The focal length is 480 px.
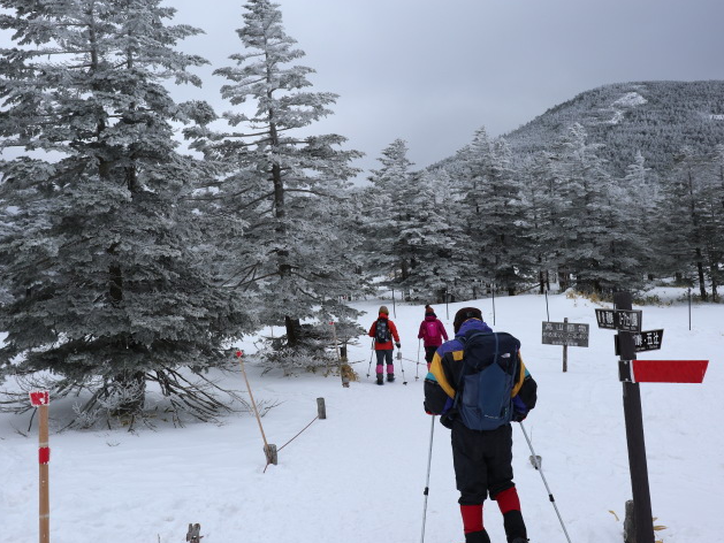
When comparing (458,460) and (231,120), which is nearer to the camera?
(458,460)

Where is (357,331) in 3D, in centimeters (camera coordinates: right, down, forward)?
(-15, 193, 1535)

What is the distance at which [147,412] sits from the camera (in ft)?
32.5

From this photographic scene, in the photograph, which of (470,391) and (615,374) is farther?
(615,374)

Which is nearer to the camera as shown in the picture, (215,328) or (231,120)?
(215,328)

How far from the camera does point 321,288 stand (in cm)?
1463

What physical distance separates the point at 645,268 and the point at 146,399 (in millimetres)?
33105

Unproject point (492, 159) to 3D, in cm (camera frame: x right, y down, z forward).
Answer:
(931, -805, 3477)

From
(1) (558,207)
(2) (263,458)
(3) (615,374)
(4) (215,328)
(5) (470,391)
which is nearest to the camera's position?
(5) (470,391)

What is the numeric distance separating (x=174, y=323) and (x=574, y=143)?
3147 centimetres

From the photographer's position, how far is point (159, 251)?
27.4 ft

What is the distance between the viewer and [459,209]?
37.7m

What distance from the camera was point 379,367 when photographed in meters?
14.0

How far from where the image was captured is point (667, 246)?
31.9 meters

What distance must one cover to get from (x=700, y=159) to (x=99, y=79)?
34.2 metres

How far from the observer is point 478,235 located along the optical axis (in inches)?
1443

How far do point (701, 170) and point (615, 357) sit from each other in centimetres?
2191

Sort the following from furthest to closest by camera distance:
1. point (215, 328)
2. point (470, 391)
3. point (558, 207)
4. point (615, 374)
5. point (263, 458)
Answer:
point (558, 207) > point (615, 374) > point (215, 328) > point (263, 458) > point (470, 391)

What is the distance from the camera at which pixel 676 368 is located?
4.38 meters

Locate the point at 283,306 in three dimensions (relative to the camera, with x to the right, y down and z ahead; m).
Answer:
(-2.26, 1.01, 13.80)

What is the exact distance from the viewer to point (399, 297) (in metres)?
48.4

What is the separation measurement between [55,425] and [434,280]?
26793 mm

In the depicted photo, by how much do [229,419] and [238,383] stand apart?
371 cm
